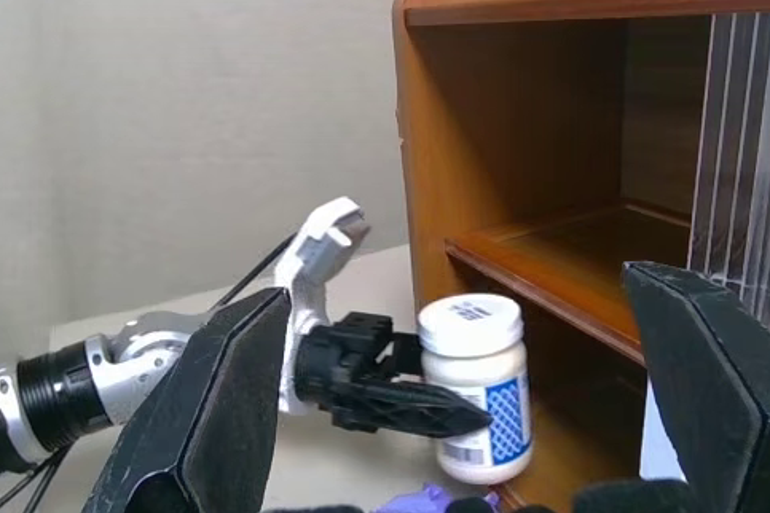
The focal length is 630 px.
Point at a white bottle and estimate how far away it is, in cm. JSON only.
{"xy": [472, 332], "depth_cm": 32.6}
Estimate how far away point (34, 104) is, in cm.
70.5
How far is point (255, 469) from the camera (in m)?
0.088
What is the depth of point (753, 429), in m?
0.068
